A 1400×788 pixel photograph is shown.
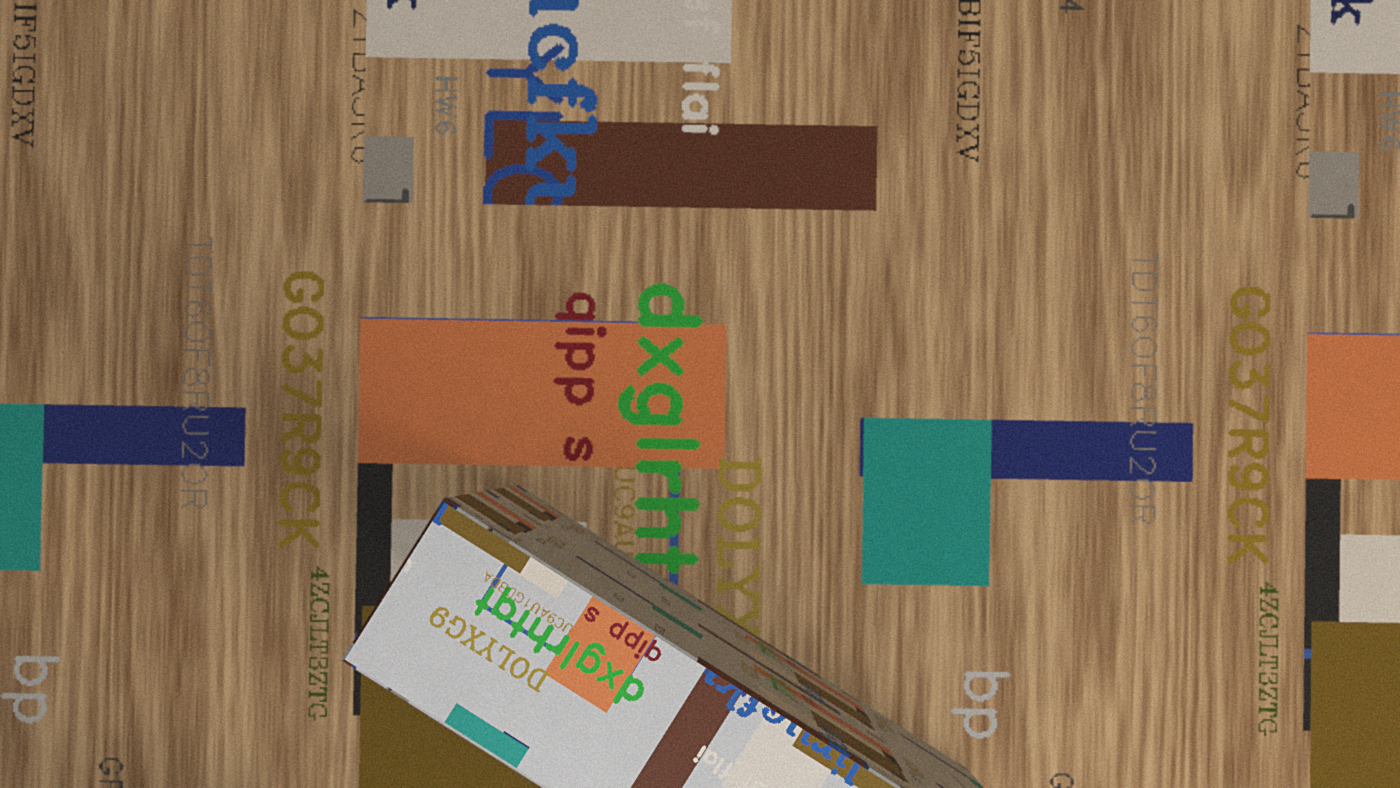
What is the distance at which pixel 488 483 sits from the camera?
3.030 ft

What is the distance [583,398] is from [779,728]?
0.29 metres

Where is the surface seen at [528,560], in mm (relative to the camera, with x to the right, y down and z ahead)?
(-45, 44, 651)

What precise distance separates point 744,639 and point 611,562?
2.53 inches

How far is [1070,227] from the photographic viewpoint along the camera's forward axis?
3.038 ft

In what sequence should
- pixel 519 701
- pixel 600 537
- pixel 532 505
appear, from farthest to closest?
pixel 600 537
pixel 532 505
pixel 519 701

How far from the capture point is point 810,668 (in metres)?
0.92

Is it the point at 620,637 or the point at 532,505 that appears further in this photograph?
the point at 532,505

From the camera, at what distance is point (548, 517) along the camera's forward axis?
84.5cm

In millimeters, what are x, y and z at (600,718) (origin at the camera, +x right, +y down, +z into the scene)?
(-26, 85, 650)

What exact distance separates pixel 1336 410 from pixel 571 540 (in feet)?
1.01

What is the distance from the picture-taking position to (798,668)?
88.2 centimetres

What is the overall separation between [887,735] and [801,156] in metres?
0.23

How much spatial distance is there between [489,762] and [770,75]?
0.911ft

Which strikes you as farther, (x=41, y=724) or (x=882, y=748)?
(x=41, y=724)

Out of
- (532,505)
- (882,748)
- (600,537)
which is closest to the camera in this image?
(882,748)

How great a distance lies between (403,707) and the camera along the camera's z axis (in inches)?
36.28

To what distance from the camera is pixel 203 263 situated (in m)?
0.93

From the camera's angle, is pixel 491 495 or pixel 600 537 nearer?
pixel 491 495

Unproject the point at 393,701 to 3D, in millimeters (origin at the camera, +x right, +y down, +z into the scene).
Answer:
(-114, 115, 921)

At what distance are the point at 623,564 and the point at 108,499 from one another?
0.21 meters

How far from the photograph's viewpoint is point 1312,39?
92.8cm

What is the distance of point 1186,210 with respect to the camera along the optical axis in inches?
36.46
